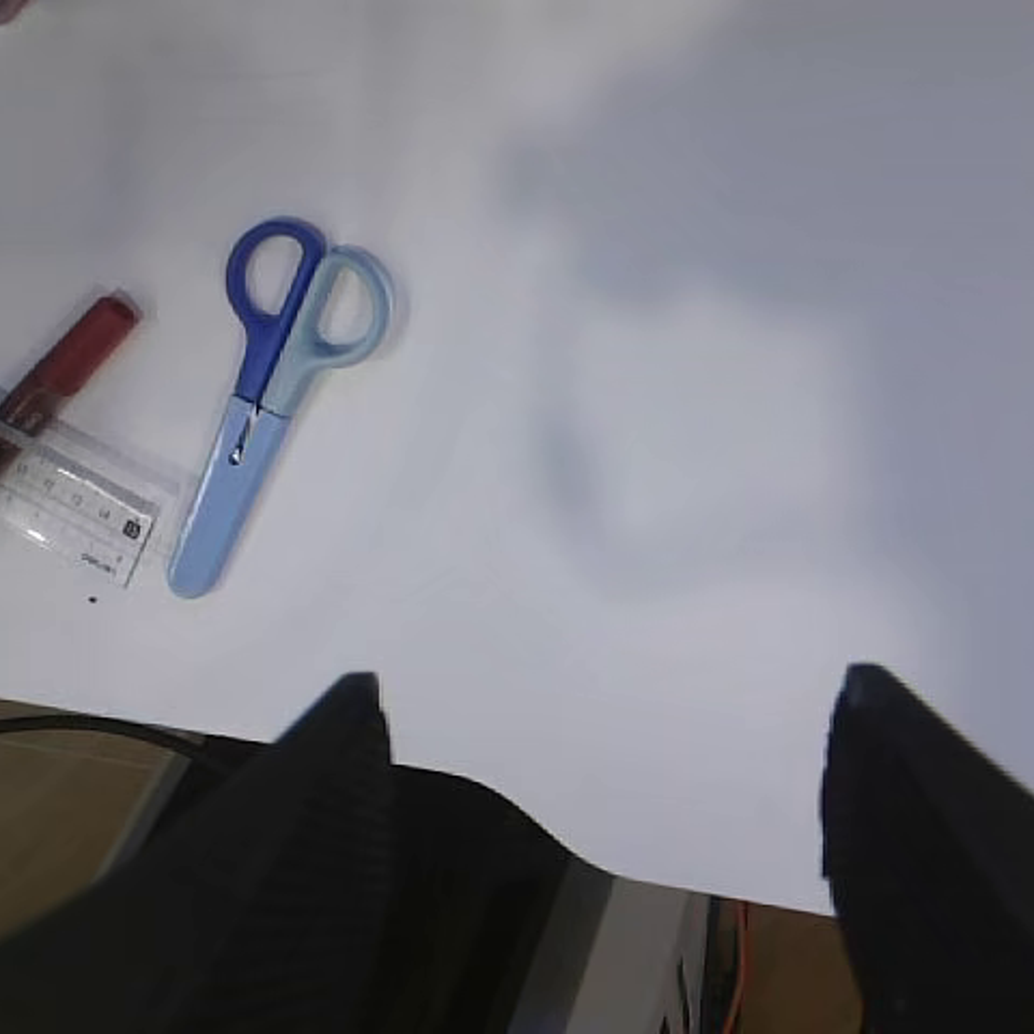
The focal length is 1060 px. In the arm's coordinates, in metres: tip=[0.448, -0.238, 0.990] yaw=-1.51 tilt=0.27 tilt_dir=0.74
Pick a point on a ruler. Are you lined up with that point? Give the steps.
Ruler: at (70, 507)
Spot straight below the gripper: (703, 423)
Gap right in the picture ~ -0.202 m
Gap up in the picture ~ -0.033 m
Picture right, in the arm's axes = (cos(yaw), sin(yaw)) = (cos(-1.51), sin(-1.51)) = (0.061, -0.998)
Picture up, in the arm's axes = (-sin(yaw), cos(yaw)) = (0.998, 0.061)
Move = gap right * picture right + gap up * picture up = -0.202 * (0.061, -0.998) + (-0.033) * (0.998, 0.061) = (-0.045, 0.200) m
Target = tip + move = (0.448, -0.238) + (-0.045, 0.200) = (0.403, -0.038) m
Distance to move = sqrt((-0.045)**2 + 0.200**2) = 0.205 m
Lined up (within 0.02 m)? 0.205 >= 0.02, so no
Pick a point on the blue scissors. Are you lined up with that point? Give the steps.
Blue scissors: at (289, 350)
Spot straight below the gripper: (703, 423)
Gap right in the picture ~ -0.124 m
Gap up in the picture ~ 0.020 m
Picture right, in the arm's axes = (cos(yaw), sin(yaw)) = (cos(-1.51), sin(-1.51)) = (0.061, -0.998)
Picture up, in the arm's axes = (-sin(yaw), cos(yaw)) = (0.998, 0.061)
Move = gap right * picture right + gap up * picture up = -0.124 * (0.061, -0.998) + 0.020 * (0.998, 0.061) = (0.012, 0.125) m
Target = tip + move = (0.448, -0.238) + (0.012, 0.125) = (0.460, -0.113) m
Distance to move = sqrt(0.012**2 + 0.125**2) = 0.126 m
Lined up (within 0.02 m)? 0.126 >= 0.02, so no
